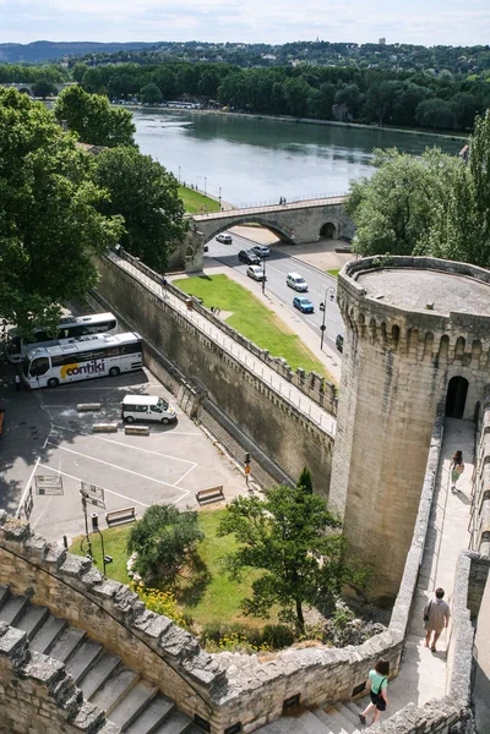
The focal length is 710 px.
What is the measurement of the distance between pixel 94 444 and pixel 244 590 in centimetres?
1151

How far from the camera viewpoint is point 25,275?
34969 millimetres

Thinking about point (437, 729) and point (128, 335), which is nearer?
point (437, 729)

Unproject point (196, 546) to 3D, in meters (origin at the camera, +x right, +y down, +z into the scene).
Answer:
(-1.73, 6.41, 25.39)

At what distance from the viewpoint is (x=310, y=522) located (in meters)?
21.2

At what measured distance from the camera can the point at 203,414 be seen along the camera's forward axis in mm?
34969

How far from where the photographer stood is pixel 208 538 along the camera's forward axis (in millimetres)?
26078

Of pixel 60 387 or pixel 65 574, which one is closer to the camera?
pixel 65 574

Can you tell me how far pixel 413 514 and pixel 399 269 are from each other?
7.77 metres

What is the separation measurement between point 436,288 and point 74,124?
57.7 metres

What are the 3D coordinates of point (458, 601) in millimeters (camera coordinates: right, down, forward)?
(3886, 4264, 12914)

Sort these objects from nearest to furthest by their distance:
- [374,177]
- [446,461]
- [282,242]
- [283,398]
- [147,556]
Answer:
1. [446,461]
2. [147,556]
3. [283,398]
4. [374,177]
5. [282,242]

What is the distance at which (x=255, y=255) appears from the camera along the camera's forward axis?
211 feet

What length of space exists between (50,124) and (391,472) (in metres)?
26.8

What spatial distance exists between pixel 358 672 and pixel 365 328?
9.95m

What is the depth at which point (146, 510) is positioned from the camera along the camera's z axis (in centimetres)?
2664

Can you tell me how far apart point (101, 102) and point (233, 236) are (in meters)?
18.6

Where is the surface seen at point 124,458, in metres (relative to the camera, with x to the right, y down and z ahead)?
(-5.32, 4.02, 31.30)

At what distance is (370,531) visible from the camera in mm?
21672

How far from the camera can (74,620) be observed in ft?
39.1

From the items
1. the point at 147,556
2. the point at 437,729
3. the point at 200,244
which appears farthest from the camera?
the point at 200,244

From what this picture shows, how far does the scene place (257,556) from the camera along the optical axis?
2066cm

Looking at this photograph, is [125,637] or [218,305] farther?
[218,305]
